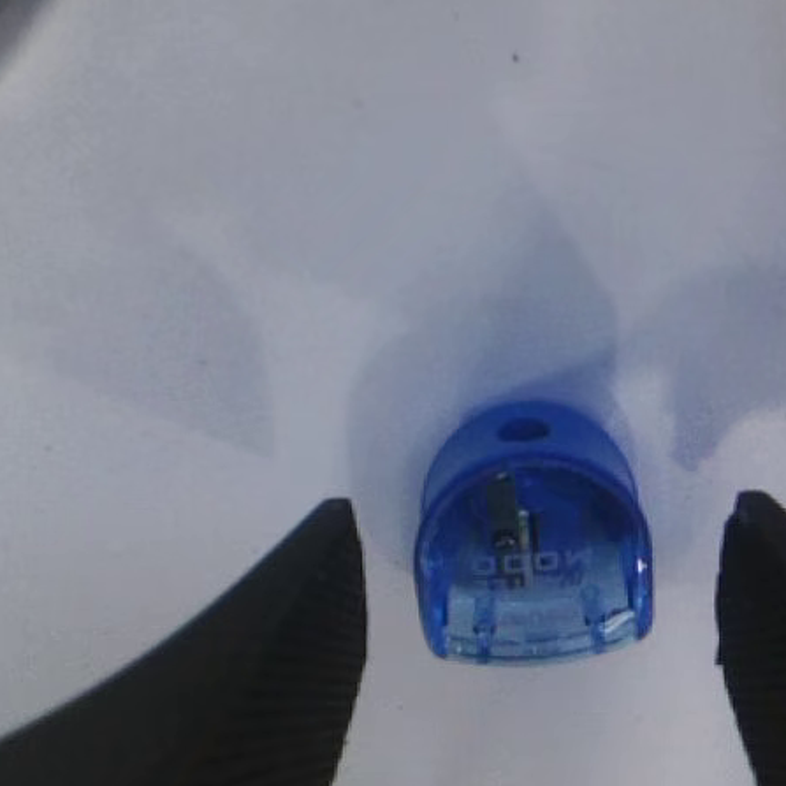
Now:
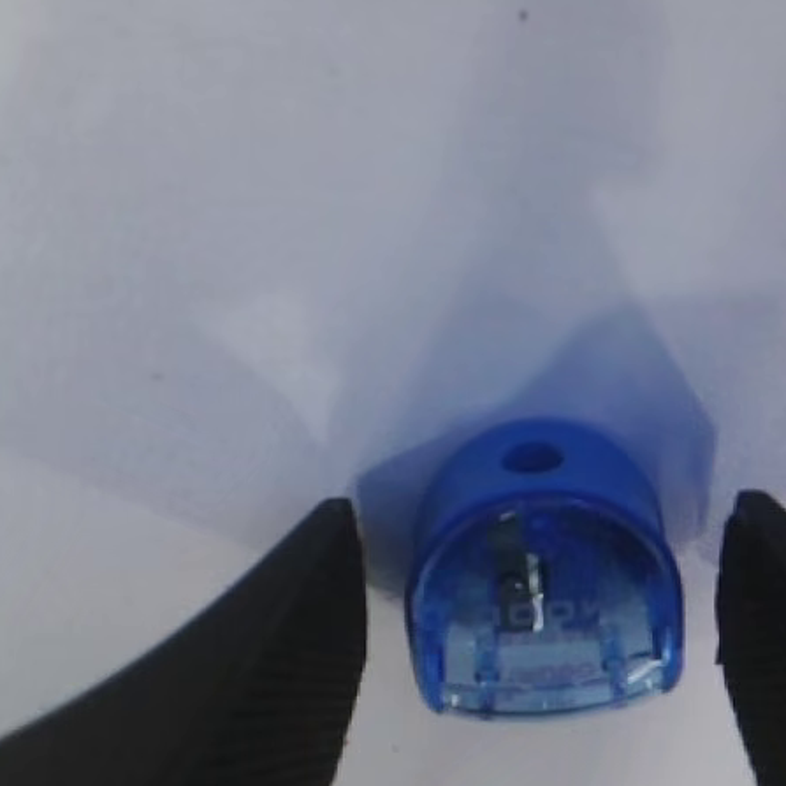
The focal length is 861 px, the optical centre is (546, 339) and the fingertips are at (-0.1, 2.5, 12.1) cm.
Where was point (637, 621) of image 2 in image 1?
[615, 578]
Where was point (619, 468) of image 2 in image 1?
[599, 440]
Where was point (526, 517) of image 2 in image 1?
[518, 477]
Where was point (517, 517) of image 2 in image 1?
[511, 477]
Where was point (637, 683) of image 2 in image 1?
[614, 632]
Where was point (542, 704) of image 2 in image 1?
[532, 651]
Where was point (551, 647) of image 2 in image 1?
[539, 602]
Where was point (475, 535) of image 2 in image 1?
[474, 494]
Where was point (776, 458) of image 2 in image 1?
[734, 433]
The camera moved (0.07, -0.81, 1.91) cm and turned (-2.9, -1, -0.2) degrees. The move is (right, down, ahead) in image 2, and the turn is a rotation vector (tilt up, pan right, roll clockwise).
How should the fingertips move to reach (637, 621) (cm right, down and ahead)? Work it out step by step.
In image 1: (615, 578)
Lens distortion: small
Corrected for the turn = (615, 578) rotated by (2.9, 1, 0.2) degrees = (628, 532)
Shift in y = 532 - 621 = -89 px
Pixels from centre = 532 - 339 = 193 px
Depth = (focal length * move down - pixels from centre * move ahead) / shift = (861 * (-0.81) - 193 * 1.91) / (-89) = (-697.41 - 368.63) / (-89) = -1066.04 / (-89) = 12.0 cm
Right of the camera = (x - centre x) * depth / focal length = (637 - 546) * 12.0 / 861 = 1.3 cm
Down from the camera = (y - centre y) * depth / focal length = (621 - 339) * 12.0 / 861 = 3.9 cm
From the fingertips = (right, down, depth) - fingertips = (1.3, 3.9, 12.0) - (-0.1, 2.5, 12.1) = (1.4, 1.4, -0.1) cm
Would closing now pinch that exact spot? maybe
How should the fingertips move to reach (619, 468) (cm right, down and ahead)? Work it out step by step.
In image 1: (599, 440)
Lens distortion: small
Corrected for the turn = (599, 440) rotated by (2.9, 1, 0.2) degrees = (614, 396)
Shift in y = 396 - 468 = -72 px
Pixels from centre = 396 - 339 = 57 px
Depth = (focal length * move down - pixels from centre * move ahead) / shift = (861 * (-0.81) - 57 * 1.91) / (-72) = (-697.41 - 108.87) / (-72) = -806.28 / (-72) = 11.2 cm
Right of the camera = (x - centre x) * depth / focal length = (619 - 546) * 11.2 / 861 = 0.9 cm
Down from the camera = (y - centre y) * depth / focal length = (468 - 339) * 11.2 / 861 = 1.7 cm
From the fingertips = (right, down, depth) - fingertips = (0.9, 1.7, 11.2) - (-0.1, 2.5, 12.1) = (1.0, -0.8, -0.9) cm
Would closing now pinch that exact spot? maybe
